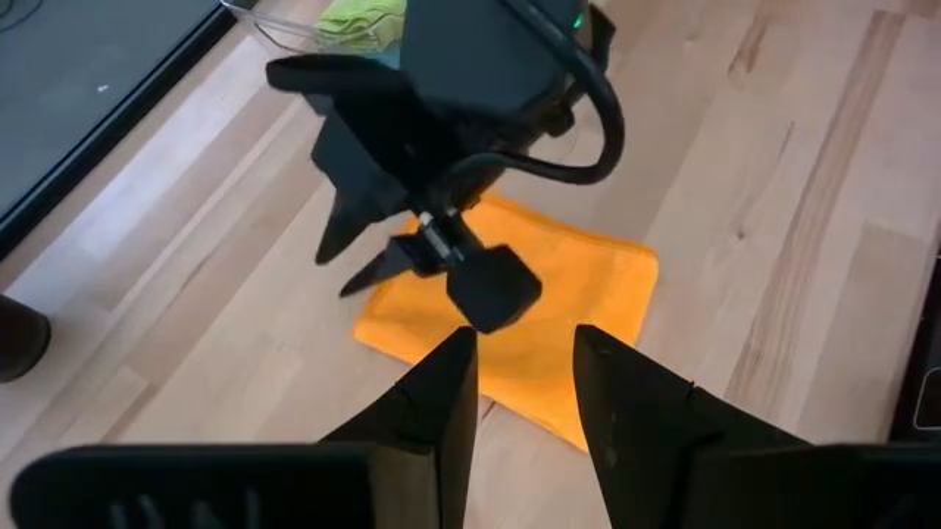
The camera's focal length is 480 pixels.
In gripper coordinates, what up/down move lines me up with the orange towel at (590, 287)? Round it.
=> The gripper should go 0.08 m down.
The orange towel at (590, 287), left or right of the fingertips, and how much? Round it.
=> That's 0.08 m to the right.
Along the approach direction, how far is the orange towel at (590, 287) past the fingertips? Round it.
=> About 0.25 m along the axis.
